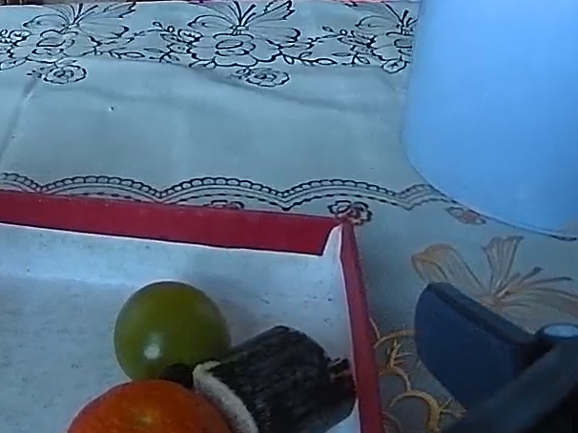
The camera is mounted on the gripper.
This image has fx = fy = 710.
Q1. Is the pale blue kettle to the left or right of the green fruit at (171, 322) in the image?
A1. right

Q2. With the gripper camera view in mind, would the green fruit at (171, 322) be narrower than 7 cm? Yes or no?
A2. yes

